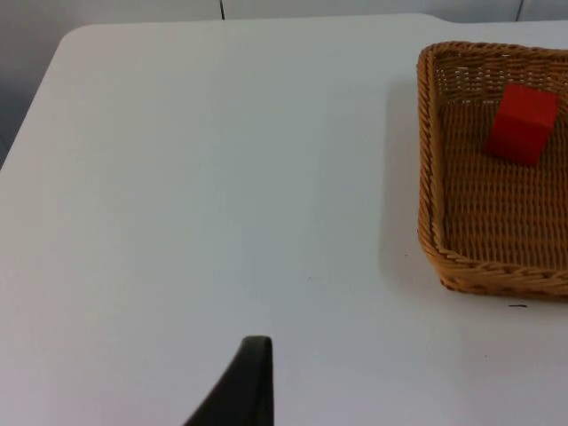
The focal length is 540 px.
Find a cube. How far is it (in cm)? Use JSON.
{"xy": [522, 122], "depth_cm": 48.4}
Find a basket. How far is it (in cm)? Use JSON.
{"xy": [498, 169], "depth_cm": 52.0}
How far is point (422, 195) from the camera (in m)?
0.435
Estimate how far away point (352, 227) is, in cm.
49.9
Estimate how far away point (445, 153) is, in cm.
53.7
